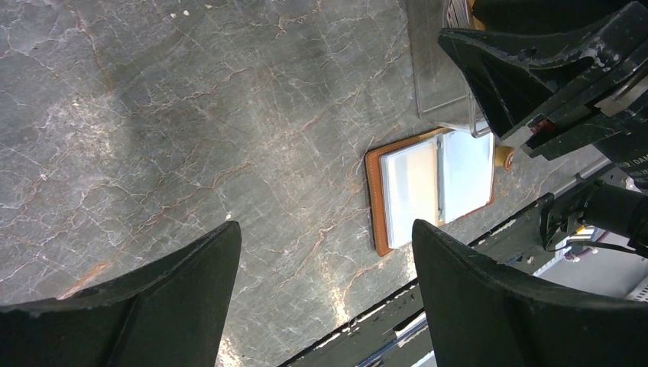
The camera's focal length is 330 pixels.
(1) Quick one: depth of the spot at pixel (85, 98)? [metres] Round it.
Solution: The depth is 0.18 metres.
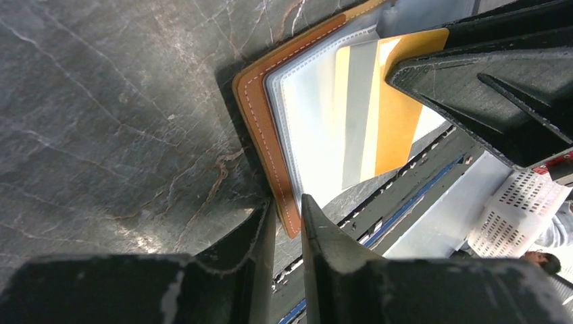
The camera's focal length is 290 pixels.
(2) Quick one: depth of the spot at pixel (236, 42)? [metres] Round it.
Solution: The depth is 0.10 metres.
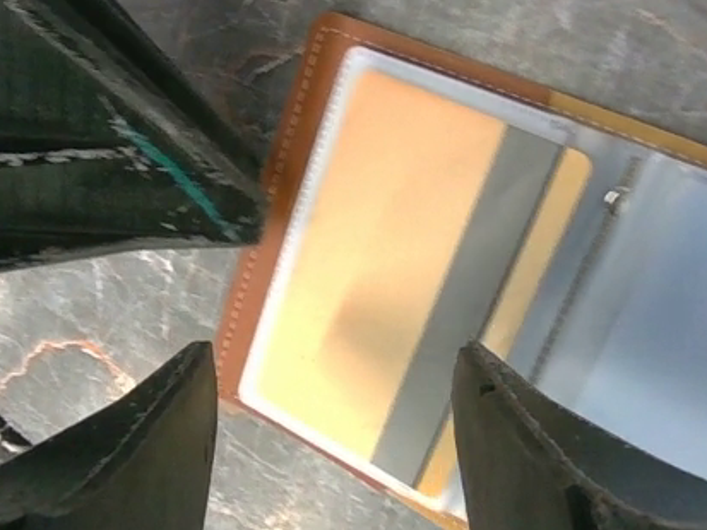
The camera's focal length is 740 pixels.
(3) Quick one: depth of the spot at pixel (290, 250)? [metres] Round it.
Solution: The depth is 0.18 metres.
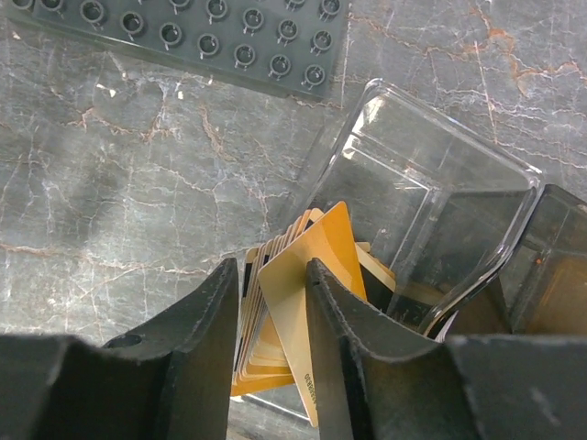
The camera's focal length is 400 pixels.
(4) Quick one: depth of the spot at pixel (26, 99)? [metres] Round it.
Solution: The depth is 0.18 metres.
